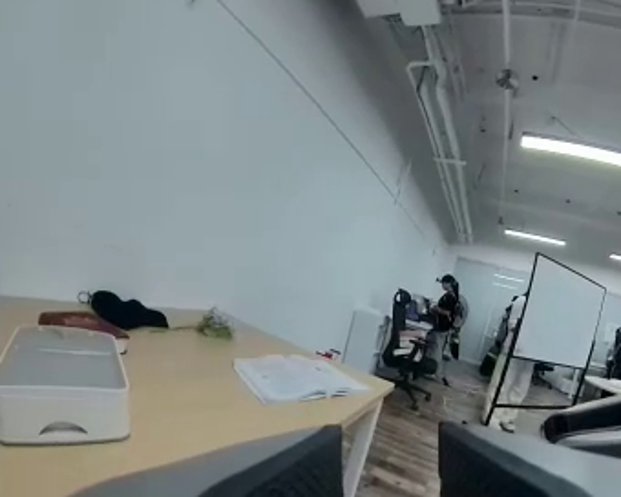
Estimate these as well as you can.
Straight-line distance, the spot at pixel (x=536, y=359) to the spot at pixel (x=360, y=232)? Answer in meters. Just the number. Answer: 1.962
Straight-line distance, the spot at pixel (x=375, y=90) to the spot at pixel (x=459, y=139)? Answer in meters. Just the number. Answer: 1.133
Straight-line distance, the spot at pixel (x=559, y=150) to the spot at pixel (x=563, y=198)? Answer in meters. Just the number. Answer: 3.166
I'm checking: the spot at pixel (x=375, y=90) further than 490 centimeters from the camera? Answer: no
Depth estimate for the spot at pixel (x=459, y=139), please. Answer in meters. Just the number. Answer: 2.731
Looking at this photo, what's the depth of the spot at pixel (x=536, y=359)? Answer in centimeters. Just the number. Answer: 165.7
